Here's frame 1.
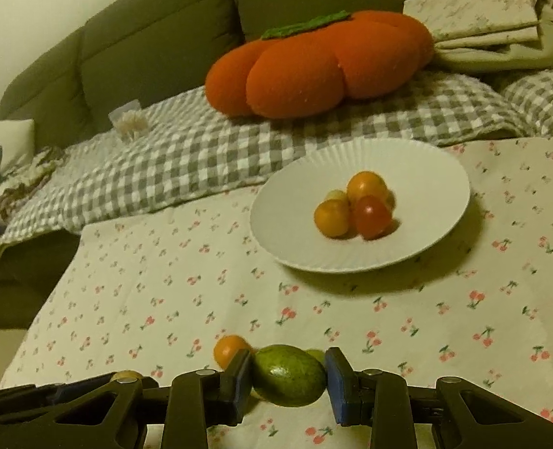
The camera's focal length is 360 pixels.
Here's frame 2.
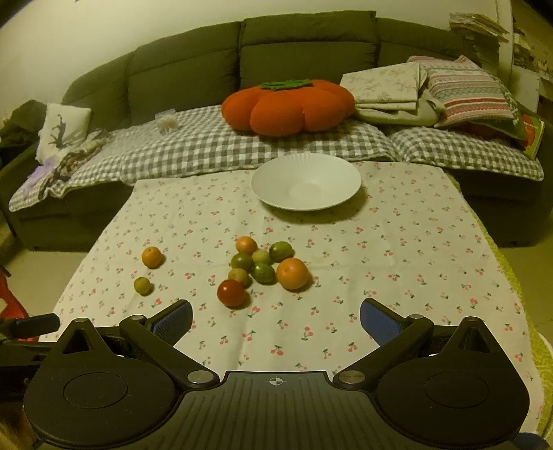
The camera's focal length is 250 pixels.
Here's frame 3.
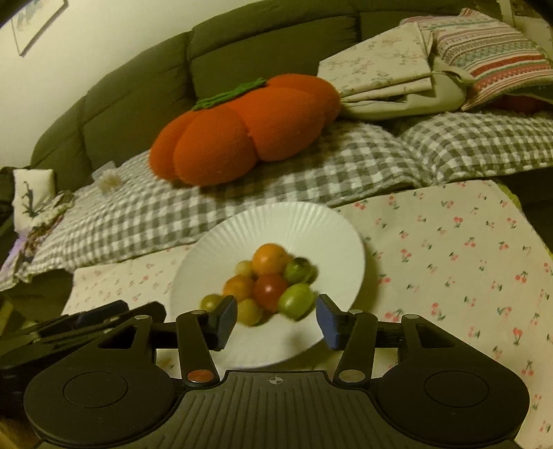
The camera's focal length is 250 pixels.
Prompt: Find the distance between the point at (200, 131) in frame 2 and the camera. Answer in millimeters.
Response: 662 millimetres

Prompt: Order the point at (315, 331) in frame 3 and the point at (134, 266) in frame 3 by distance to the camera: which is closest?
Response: The point at (315, 331) in frame 3

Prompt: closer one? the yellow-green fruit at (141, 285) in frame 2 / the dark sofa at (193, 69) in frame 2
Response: The yellow-green fruit

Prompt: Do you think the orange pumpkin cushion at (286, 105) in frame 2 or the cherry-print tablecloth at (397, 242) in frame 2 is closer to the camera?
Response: The cherry-print tablecloth

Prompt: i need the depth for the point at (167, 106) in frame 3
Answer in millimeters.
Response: 758 millimetres

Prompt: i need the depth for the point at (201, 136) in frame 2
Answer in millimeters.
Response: 636 millimetres

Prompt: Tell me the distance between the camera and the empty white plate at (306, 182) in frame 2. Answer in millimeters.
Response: 526 millimetres

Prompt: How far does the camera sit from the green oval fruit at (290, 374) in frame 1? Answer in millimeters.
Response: 115 millimetres

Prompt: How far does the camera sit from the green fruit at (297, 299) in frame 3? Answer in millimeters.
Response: 218 millimetres

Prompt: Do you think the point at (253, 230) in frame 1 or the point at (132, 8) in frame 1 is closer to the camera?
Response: The point at (253, 230) in frame 1

